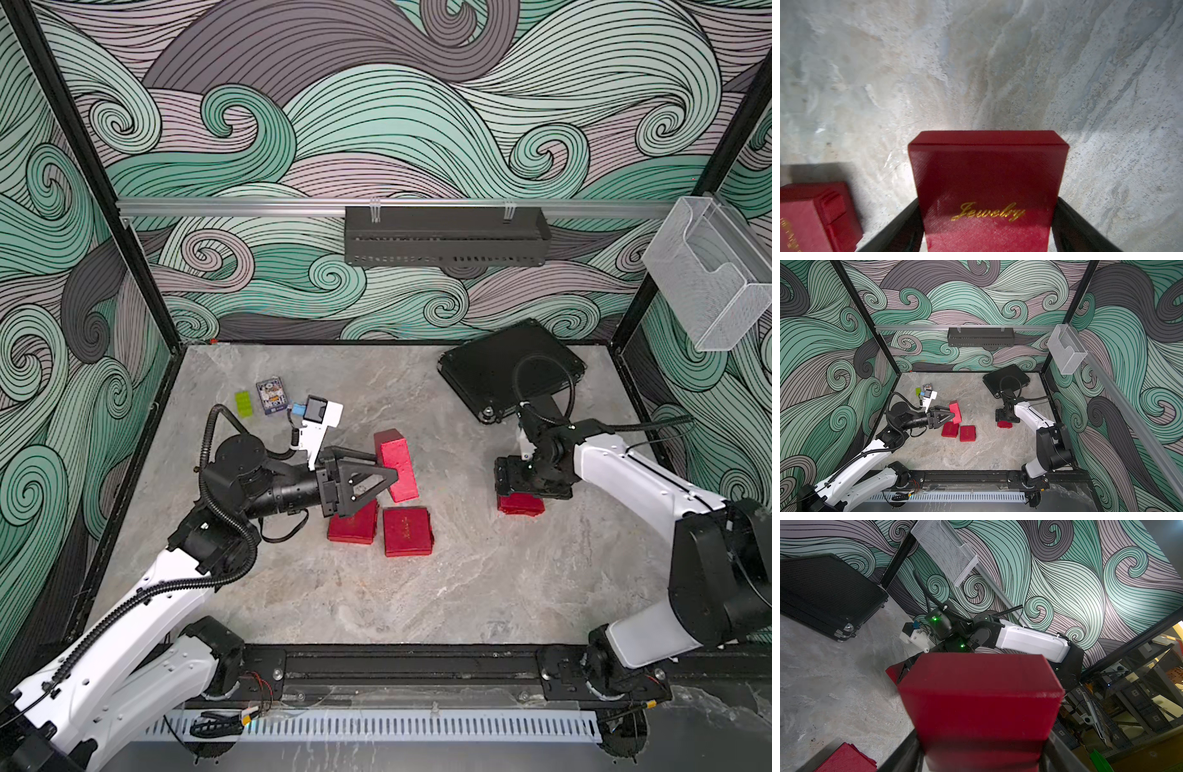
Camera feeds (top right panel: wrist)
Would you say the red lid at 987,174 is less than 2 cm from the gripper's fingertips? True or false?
False.
